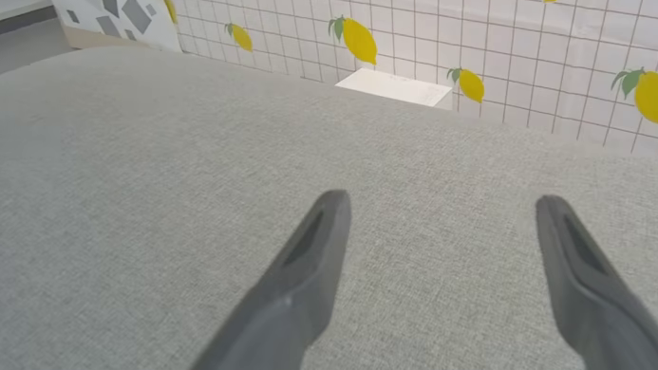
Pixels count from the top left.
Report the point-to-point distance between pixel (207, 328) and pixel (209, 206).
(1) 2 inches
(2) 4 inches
(2) 4 inches
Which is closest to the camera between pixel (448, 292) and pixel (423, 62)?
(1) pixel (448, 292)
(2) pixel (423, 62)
(1) pixel (448, 292)
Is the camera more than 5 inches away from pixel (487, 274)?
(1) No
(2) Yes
(2) Yes
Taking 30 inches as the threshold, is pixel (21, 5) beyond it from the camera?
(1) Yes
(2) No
(1) Yes
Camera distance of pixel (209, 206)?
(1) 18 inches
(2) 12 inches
(2) 12 inches
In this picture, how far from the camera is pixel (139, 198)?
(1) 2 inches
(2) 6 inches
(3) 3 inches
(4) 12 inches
(4) 12 inches
